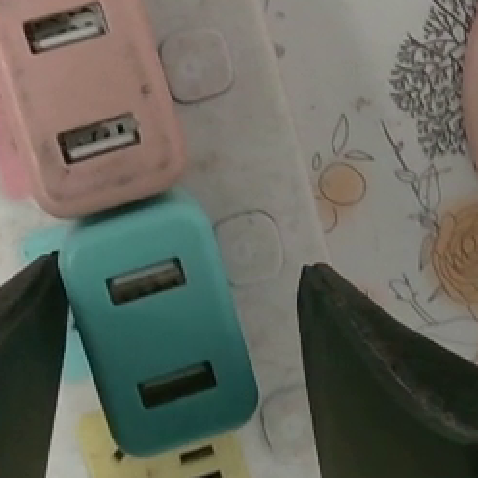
Operator: From the camera's spot, on which side of the white power strip at (224,10) should I tell someone to look for the pink plug at (76,79), right or left? Answer in JSON.
Robot: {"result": "left"}
Operator: The arm nudges the pink plug at (76,79) directly toward the teal plug at (153,328). In which image direction does the pink plug at (76,79) move, right or left? Answer in JSON.
Robot: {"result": "right"}
Operator: If this image loads line by line from the bottom up, which of the teal plug at (153,328) or the white power strip at (224,10) appears on screen first? Answer in JSON.
Robot: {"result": "the teal plug"}
Operator: If pixel rows were numbered from the bottom of the photo upward, which of the teal plug at (153,328) or the pink plug at (76,79) would sit on a lower-numbered row? Answer in JSON.
Robot: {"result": "the teal plug"}
